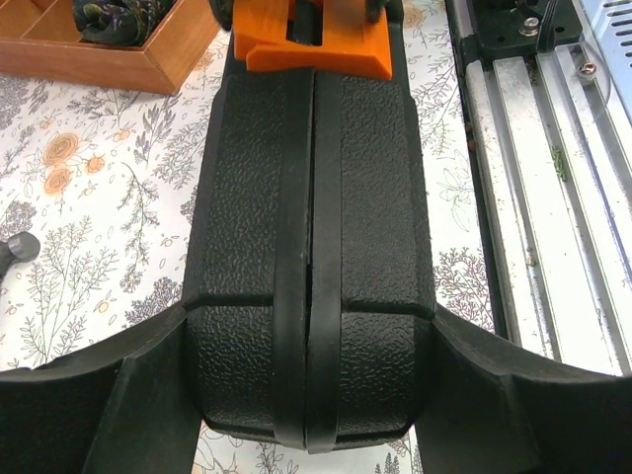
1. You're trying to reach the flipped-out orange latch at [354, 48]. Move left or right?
right
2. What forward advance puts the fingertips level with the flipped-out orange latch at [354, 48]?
about 40 millimeters
